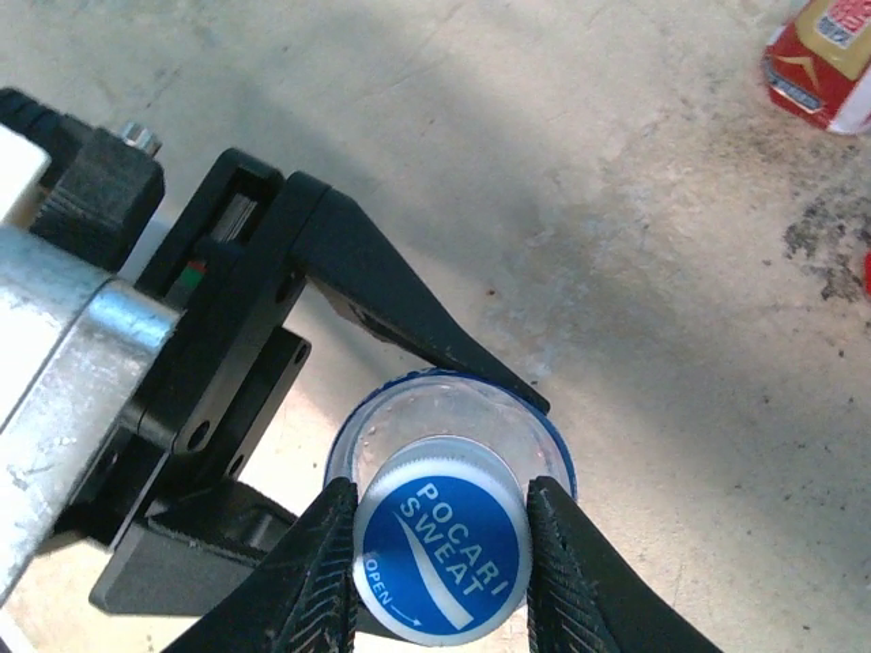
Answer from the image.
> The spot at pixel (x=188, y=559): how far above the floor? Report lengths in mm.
It's 127 mm up.
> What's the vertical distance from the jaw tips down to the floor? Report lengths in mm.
I'd estimate 152 mm.
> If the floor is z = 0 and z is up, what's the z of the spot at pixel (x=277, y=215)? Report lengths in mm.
It's 138 mm up.
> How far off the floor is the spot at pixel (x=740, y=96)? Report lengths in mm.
It's 0 mm up.
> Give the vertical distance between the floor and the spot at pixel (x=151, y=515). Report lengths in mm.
Its height is 130 mm.
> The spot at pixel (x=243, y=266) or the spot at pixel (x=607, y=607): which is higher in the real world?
The spot at pixel (x=607, y=607) is higher.
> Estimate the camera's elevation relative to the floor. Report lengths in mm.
It's 252 mm up.
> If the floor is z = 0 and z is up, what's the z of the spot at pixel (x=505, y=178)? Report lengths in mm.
Its height is 0 mm.
